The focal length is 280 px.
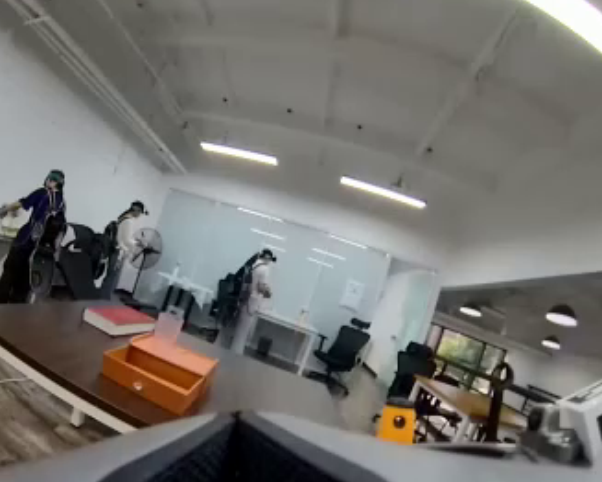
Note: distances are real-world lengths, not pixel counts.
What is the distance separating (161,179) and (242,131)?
1.78 m

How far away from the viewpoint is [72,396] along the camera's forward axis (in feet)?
1.28

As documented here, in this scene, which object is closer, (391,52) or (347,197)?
(391,52)

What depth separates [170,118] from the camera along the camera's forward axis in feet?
13.56

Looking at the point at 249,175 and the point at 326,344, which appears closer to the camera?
the point at 326,344

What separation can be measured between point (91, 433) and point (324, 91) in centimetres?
406.8

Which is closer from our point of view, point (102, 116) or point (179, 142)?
point (102, 116)

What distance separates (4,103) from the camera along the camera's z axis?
160.6cm

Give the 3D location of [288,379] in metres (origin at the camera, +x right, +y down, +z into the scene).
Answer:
(-0.033, 0.570, 1.060)

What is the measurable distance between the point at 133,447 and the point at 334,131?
14.214 feet

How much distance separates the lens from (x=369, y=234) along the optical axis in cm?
459.0

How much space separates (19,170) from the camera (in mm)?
1955

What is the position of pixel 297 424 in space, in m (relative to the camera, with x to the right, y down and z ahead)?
(0.002, 0.065, 0.087)

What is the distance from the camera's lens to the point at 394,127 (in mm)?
3736

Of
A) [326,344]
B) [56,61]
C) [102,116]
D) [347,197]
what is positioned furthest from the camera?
[347,197]

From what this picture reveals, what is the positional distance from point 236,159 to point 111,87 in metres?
2.54

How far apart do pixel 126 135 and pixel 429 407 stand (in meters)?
5.27

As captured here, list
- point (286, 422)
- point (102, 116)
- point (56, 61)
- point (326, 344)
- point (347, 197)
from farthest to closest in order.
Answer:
point (347, 197) → point (326, 344) → point (102, 116) → point (56, 61) → point (286, 422)

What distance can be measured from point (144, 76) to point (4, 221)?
2607 mm

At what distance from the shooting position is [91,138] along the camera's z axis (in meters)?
2.90

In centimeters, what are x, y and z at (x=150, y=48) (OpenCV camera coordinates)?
(-182.1, -266.6, 300.0)

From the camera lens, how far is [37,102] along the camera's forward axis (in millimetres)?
1984

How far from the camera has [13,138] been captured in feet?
5.93
